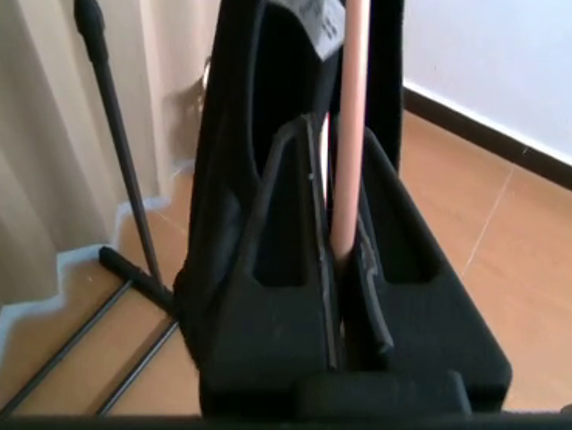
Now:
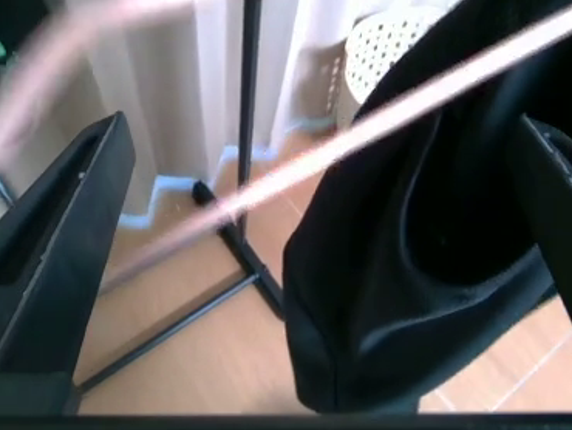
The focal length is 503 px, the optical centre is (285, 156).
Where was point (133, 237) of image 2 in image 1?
[50, 320]
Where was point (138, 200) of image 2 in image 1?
[45, 283]
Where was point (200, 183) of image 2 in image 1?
[104, 247]
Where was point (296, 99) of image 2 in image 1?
[173, 144]
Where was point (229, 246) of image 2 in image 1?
[149, 297]
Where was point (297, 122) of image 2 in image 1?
[181, 165]
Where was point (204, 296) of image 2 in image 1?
[139, 351]
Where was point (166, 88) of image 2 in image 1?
[42, 166]
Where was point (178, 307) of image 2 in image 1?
[116, 371]
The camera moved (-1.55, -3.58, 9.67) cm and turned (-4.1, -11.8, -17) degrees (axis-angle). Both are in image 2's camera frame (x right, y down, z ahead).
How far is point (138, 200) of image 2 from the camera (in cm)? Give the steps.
Match in image 1: (45, 283)
Lens distortion: small
With the camera's turn undone = (45, 283) rotated by (4.1, 11.8, 17) degrees = (144, 183)
Disparity in y = 183 - 200 = -17 px
Pixels from centre = 183 - 156 = 27 px
Depth = (focal length * move down - pixels from centre * move ahead) / disparity = (503 * (-3.58) - 27 * 9.67) / (-17) = (-1800.74 - 261.09) / (-17) = -2061.83 / (-17) = 121.3 cm
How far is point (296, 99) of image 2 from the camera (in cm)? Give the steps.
Match in image 1: (173, 144)
Lens distortion: small
With the camera's turn undone = (173, 144) rotated by (4.1, 11.8, 17) degrees = (290, 92)
Disparity in y = 92 - 99 = -7 px, too small to triangulate
Depth by eye ≈ 130.7 cm
